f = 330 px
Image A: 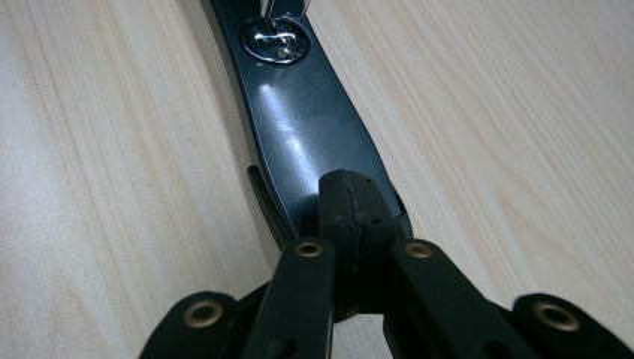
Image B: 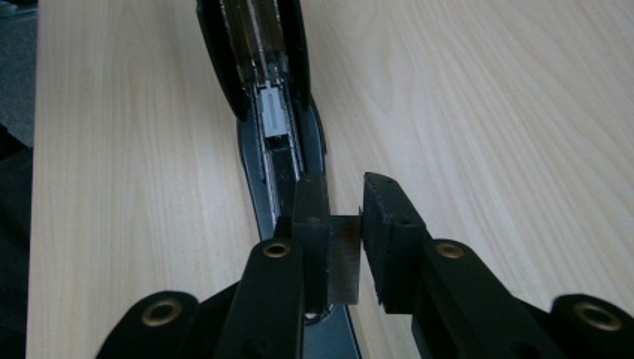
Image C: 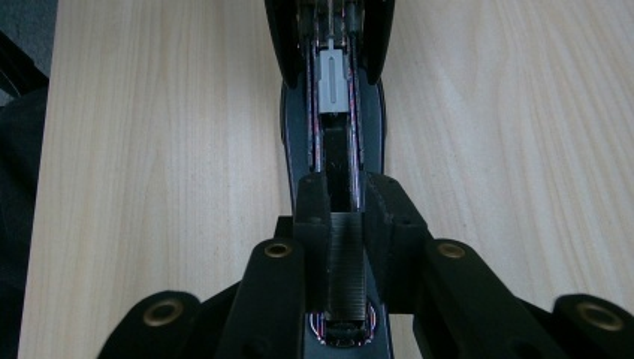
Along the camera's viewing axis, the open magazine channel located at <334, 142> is 12 cm out.
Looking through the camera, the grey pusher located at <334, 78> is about 14 cm away.
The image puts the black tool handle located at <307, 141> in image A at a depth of 12 cm.
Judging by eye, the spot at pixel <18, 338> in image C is 17 cm from the camera.
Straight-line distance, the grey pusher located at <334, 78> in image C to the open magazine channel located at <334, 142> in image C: 3 cm.
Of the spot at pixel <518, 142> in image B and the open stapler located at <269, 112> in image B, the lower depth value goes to the open stapler located at <269, 112> in image B.
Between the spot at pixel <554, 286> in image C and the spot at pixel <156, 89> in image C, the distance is 23 cm.
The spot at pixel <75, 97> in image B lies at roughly 23 cm from the camera.
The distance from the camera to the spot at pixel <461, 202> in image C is 16 cm.
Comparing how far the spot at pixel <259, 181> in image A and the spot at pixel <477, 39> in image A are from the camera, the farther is the spot at pixel <477, 39> in image A.
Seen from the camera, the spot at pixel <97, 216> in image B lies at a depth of 20 cm.
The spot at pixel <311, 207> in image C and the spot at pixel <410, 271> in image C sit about 3 cm from each other.
